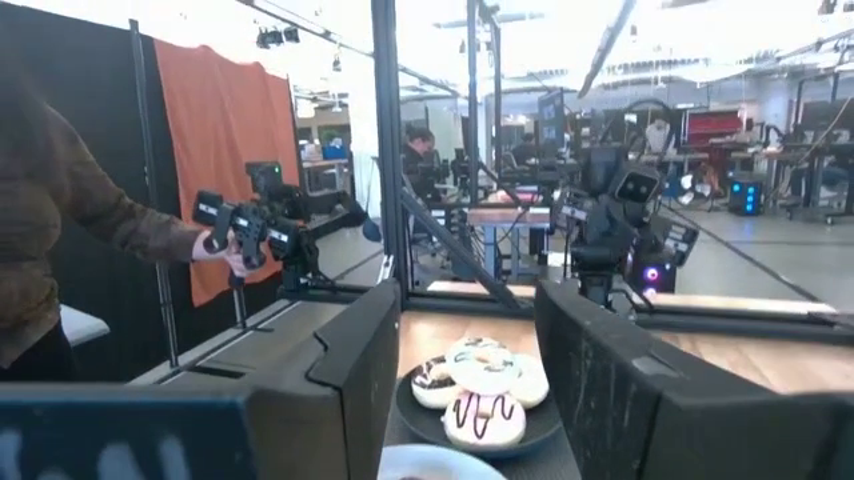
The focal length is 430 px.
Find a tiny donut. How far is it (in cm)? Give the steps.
Position in the image: (437, 388)
Edges: (414, 395), (450, 377)
Apparent span = √((450 - 414)² + (395 - 377)²) = 40 px
Physical span ≈ 4.7 cm
Depth = focal length · physical span / apparent span = 430 · 4.7 / 40 = 50.5 cm
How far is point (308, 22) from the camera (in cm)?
394.2
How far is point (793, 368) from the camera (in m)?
0.573
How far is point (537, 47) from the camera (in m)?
4.244
